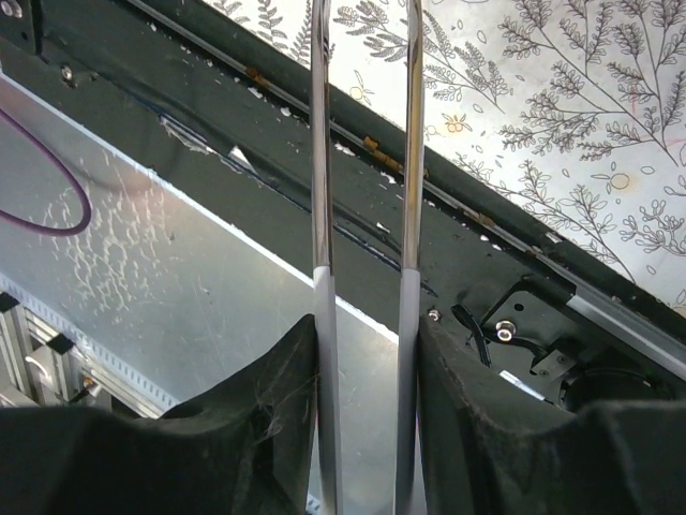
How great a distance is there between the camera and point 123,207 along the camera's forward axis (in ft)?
1.49

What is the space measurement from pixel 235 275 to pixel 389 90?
0.754 feet

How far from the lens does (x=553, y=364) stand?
31.3 cm

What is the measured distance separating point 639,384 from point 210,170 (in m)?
0.34

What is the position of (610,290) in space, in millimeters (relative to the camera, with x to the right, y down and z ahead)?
(168, 21, 280)

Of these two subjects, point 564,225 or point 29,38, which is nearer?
point 564,225

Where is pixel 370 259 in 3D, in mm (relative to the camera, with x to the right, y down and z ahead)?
(21, 1, 345)

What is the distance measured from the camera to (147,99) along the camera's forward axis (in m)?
0.37

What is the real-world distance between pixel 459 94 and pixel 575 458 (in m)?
0.26

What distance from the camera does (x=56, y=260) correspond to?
0.58 m

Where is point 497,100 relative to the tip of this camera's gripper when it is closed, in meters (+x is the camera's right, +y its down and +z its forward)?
(0.077, -0.106, 0.102)

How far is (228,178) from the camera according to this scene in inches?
14.57

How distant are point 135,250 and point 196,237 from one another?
0.10m

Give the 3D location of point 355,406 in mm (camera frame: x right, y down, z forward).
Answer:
(12, 145, 449)

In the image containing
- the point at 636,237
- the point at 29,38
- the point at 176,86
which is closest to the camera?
the point at 636,237

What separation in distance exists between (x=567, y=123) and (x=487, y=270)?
107mm

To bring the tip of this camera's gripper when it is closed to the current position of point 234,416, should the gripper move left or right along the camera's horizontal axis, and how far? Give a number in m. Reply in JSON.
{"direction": "left", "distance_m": 0.023}

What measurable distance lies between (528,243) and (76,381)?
0.75m

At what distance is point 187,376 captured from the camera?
57.4cm

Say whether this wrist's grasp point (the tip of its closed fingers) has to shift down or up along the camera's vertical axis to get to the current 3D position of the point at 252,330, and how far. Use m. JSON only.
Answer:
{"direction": "down", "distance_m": 0.053}

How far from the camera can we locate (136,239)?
473mm

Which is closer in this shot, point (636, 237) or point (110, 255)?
point (636, 237)

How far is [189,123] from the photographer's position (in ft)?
1.19

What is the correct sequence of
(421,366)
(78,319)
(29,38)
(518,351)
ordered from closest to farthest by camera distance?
(421,366), (518,351), (29,38), (78,319)

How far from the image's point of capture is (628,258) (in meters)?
0.26

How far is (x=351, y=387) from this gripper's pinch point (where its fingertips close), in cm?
30.7
